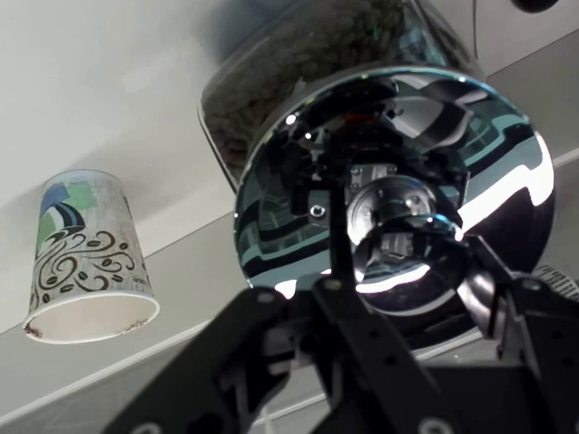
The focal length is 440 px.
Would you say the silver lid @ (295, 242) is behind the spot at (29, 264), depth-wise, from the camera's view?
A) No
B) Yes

A

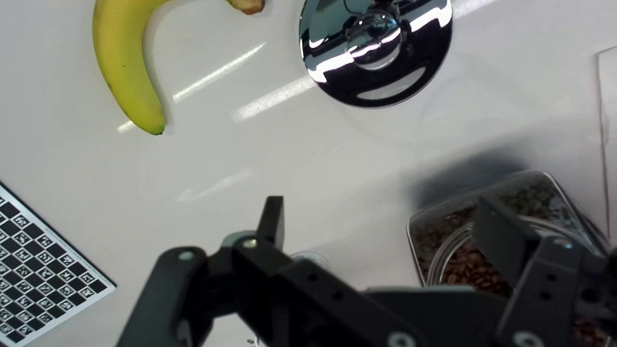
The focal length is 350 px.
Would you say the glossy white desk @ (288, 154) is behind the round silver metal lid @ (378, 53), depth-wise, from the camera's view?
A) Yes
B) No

A

